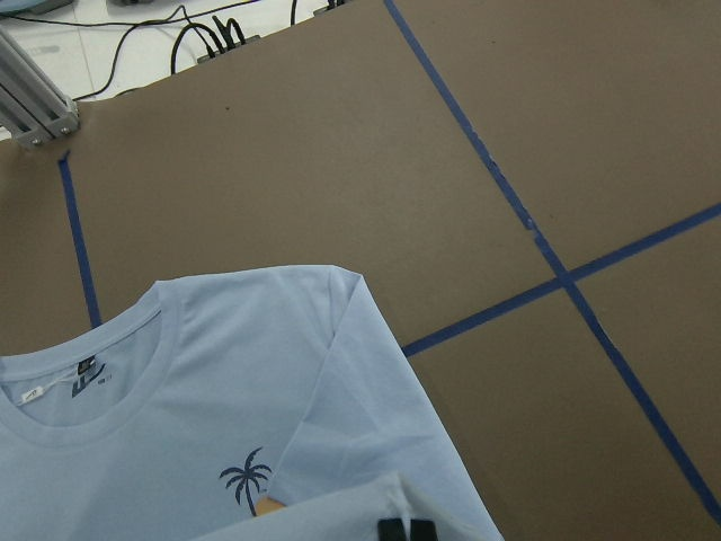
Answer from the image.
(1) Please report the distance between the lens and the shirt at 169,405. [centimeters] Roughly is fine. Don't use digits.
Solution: Forty-four centimetres
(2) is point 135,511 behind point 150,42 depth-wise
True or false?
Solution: False
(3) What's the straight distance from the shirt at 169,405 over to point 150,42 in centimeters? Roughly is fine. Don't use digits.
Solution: Fifty-eight centimetres
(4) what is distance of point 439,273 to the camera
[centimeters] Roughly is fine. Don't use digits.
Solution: Forty-six centimetres
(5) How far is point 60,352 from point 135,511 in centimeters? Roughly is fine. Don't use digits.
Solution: Sixteen centimetres
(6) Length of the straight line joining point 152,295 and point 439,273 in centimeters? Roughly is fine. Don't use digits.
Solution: Twenty-six centimetres
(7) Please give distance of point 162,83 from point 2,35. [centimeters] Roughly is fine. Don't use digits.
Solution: Sixteen centimetres
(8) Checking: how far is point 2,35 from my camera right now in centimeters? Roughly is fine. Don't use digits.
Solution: Forty-seven centimetres
